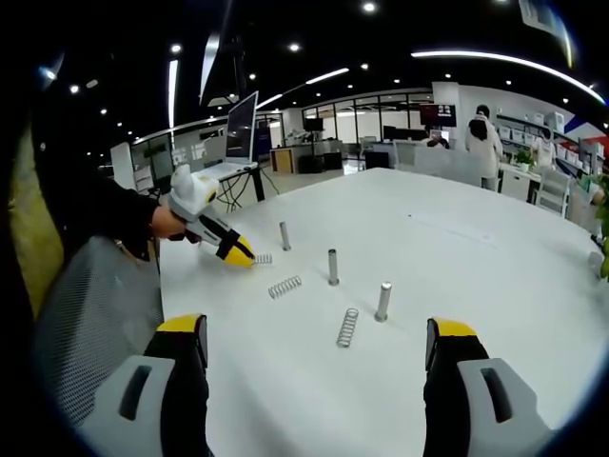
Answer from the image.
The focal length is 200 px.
Give an estimate of the distance between point (307, 353) and point (284, 198). (Unit: cm) Roughly is fine.
Answer: ~60cm
am i right that point (404, 328) is further from camera than point (284, 198)
Write 1 for yes and 0 for no.
Answer: 0
Report the depth difference of point (185, 269) with respect to point (307, 353). (Unit: cm) Roughly is fine.
Answer: By about 17cm.
what is distance of point (374, 331) to the camera
(Unit: cm) Roughly is fine.
Answer: Close to 21cm.
Would you say point (152, 166) sits under 300cm away from the camera? Write 1 for yes and 0 for no.
Answer: 0
I want to know how far point (152, 166) is from point (374, 331). (Unit: cm) Roughly is fine.
Answer: Just about 671cm.
Work out how far point (346, 122) is from the camera's viewpoint. (Unit: cm) Roughly is fine.
Answer: Depth: 554cm.
Can you measure point (346, 122) to point (185, 269) (cm)? Roughly is fine.
Answer: I get 639cm.
